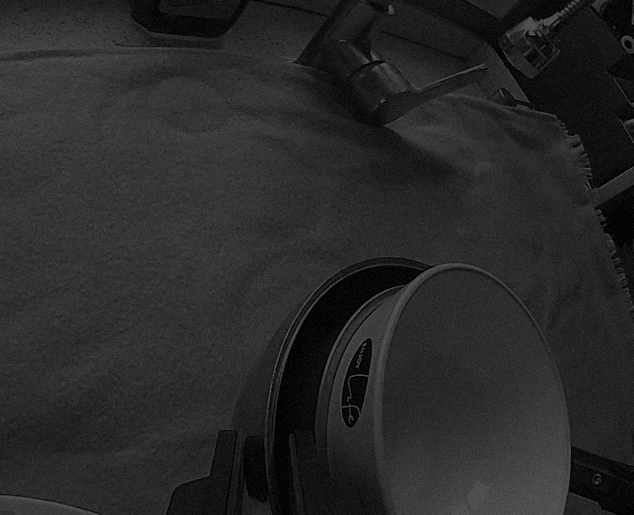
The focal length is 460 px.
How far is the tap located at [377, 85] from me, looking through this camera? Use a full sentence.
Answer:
In camera coordinates, the tap located at [377, 85] has a depth of 28.8 centimetres.
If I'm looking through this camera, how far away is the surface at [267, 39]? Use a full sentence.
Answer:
The camera sees the surface at [267, 39] at a depth of 36.8 centimetres.
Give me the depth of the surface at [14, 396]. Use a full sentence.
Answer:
The surface at [14, 396] appears at a camera distance of 13.1 centimetres.
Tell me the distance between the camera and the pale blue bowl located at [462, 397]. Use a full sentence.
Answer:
Measured from the camera, the pale blue bowl located at [462, 397] is 15.9 centimetres away.
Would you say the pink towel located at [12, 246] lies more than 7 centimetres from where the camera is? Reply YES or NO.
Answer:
YES
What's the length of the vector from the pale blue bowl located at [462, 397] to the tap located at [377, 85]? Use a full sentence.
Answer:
Measured point to point, the pale blue bowl located at [462, 397] and the tap located at [377, 85] are 20.9 centimetres apart.
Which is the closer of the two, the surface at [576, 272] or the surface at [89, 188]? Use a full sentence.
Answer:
Between the surface at [576, 272] and the surface at [89, 188], the one more in the foreground is the surface at [89, 188].
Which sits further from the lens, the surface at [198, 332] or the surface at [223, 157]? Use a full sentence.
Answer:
Depth comparison of the surface at [223, 157] and the surface at [198, 332]: the farther is the surface at [223, 157].
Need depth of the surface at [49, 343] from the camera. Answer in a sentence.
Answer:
The distance from the camera to the surface at [49, 343] comes out to 14.7 centimetres.
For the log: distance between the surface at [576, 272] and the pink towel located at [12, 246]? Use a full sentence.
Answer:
The Euclidean distance from the surface at [576, 272] to the pink towel located at [12, 246] measures 45.4 centimetres.
